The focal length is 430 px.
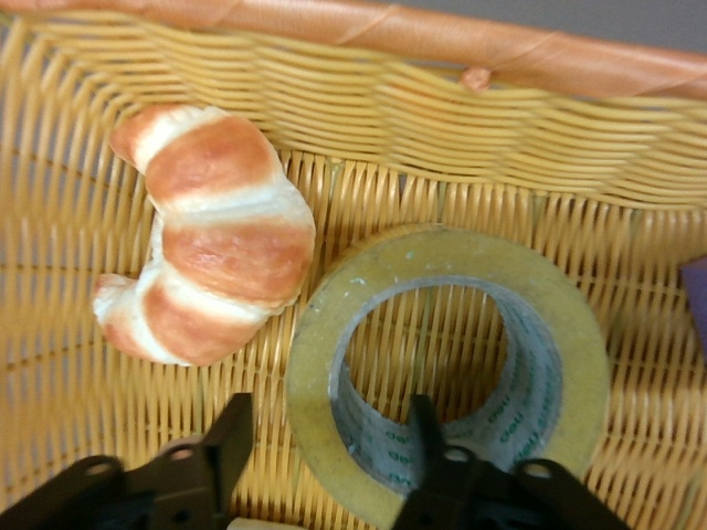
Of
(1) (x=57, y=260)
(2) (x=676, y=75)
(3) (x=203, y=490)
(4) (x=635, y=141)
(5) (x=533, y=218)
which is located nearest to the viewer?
(3) (x=203, y=490)

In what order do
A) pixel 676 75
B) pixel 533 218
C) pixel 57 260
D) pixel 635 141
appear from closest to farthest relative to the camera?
pixel 676 75, pixel 635 141, pixel 57 260, pixel 533 218

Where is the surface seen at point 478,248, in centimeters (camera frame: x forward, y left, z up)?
(13.9, -4.0, 0.7)

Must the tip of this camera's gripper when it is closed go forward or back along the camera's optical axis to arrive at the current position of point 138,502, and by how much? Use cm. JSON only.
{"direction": "back", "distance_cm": 6.1}

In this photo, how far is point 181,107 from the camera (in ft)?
0.505

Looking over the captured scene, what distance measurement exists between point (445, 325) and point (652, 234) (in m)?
0.098

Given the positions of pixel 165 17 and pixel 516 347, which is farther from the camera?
pixel 516 347

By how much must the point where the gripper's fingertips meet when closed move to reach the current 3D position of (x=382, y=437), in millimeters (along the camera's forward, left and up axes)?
(18, -21, -9)

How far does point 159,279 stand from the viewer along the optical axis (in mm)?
148

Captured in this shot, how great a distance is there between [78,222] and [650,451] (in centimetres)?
26.9

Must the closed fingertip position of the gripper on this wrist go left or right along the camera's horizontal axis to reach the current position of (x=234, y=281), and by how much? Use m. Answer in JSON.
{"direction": "left", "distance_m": 0.030}

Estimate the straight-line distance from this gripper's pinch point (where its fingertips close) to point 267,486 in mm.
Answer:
67

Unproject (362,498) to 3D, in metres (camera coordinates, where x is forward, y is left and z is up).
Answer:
(0.153, -0.002, -0.082)

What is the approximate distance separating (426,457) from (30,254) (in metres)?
0.156

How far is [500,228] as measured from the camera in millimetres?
187

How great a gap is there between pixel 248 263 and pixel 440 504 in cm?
9.0

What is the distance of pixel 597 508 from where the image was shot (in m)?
0.093

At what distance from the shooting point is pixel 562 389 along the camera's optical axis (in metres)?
0.147

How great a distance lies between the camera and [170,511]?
0.279 feet

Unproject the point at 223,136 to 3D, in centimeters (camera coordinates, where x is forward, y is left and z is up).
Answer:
(14.4, 4.5, 4.5)

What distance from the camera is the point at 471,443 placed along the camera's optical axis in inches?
7.19

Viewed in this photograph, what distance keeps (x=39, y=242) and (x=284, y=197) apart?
9.5cm

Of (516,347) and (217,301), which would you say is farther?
(516,347)

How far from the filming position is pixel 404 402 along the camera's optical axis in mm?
199

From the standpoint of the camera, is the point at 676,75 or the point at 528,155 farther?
the point at 528,155

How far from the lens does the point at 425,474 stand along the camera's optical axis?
0.367 feet

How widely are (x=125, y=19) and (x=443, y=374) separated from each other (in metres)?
0.180
